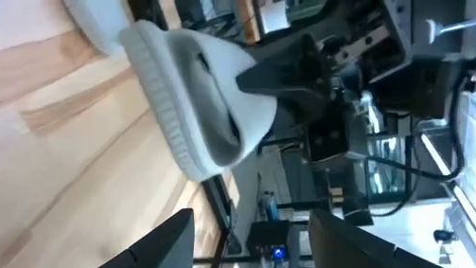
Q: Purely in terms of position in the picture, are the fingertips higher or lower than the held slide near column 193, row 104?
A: Lower.
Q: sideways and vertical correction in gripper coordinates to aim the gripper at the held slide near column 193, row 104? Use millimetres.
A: Left by 32 millimetres; up by 27 millimetres.
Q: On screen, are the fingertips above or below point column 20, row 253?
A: Above.
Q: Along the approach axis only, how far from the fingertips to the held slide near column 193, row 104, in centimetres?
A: About 8.6 centimetres.
